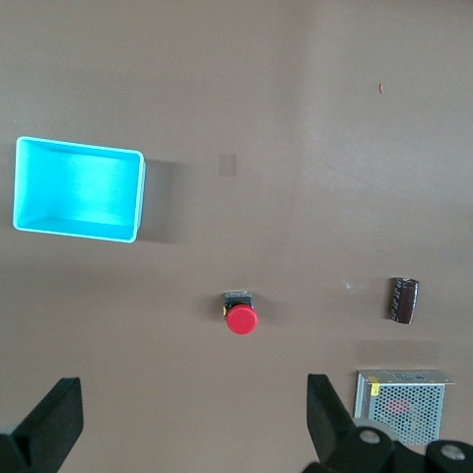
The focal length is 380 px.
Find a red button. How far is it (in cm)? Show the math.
Position in the image: (242, 315)
Edges: (226, 319), (256, 319)
Size in the image = 256 − 226 = 30 px
True size ≈ 3.8 cm
Depth = focal length × true size / size in the image = 380 × 3.8 / 30 = 48.1 cm
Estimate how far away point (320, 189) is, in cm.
53.3
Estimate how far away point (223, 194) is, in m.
0.53
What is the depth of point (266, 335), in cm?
56.3
